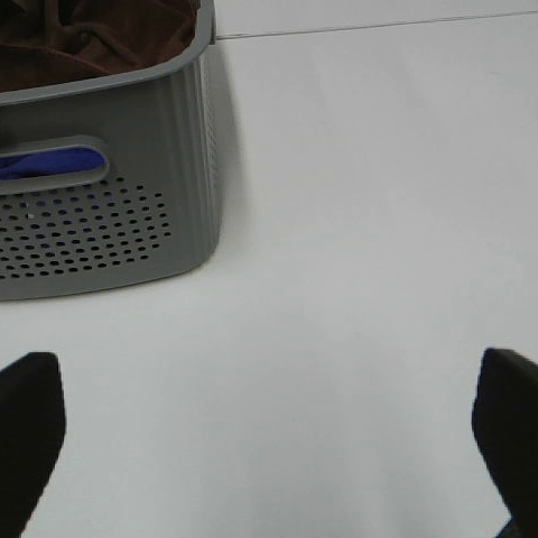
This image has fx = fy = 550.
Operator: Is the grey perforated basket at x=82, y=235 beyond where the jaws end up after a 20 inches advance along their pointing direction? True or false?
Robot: False
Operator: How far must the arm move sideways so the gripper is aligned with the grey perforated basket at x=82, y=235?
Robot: Left by 12.4 centimeters
